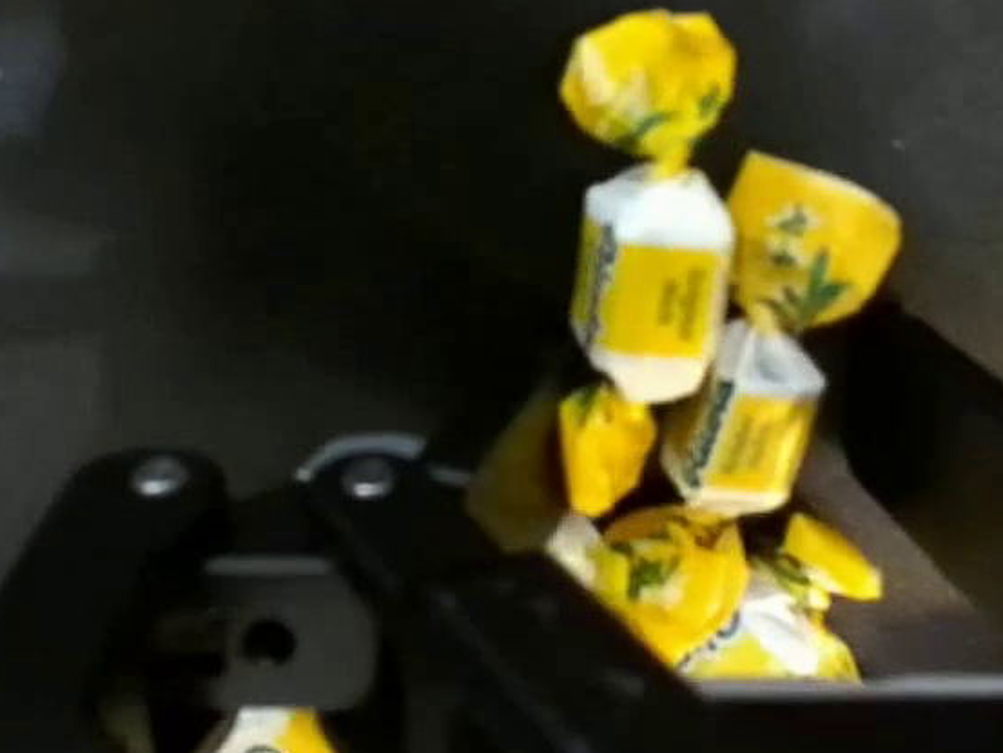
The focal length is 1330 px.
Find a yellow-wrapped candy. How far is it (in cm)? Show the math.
Location: (820, 231)
Endpoints: (716, 512), (829, 175)
Span in pixels = sqrt((829 - 716)**2 + (512 - 175)**2) = 355 px
True span ~ 4.0 cm
Distance = focal length * true span / span in pixels = 1330 * 4.0 / 355 = 15.0 cm
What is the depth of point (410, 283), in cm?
15.7
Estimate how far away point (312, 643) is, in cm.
10.6
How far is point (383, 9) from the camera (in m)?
0.145
